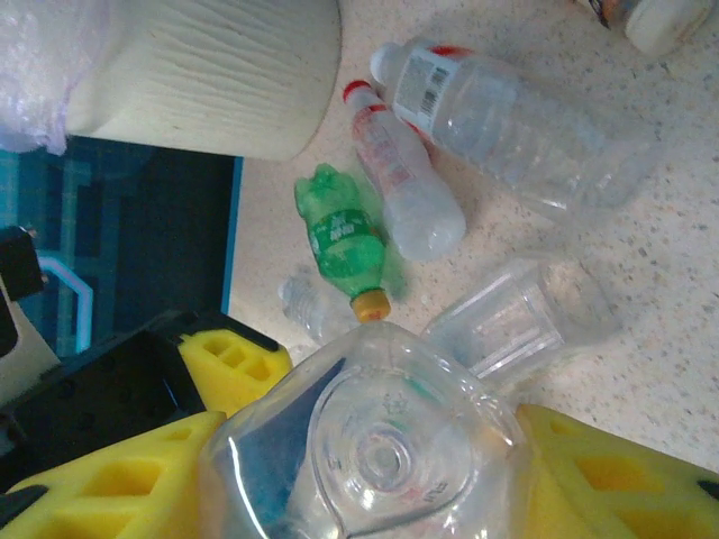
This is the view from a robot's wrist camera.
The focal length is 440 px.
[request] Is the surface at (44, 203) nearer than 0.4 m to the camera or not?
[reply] no
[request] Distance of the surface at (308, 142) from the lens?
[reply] I'd estimate 0.526 m.
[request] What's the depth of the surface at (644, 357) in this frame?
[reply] It's about 0.227 m away.
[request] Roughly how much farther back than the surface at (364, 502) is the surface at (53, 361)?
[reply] Just about 0.100 m.
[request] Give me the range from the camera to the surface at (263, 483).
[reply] Roughly 0.063 m from the viewpoint.
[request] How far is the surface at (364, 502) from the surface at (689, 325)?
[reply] Best guess: 0.216 m.
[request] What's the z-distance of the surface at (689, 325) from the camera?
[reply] It's roughly 0.212 m from the lens.
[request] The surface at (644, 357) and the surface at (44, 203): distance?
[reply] I get 0.736 m.
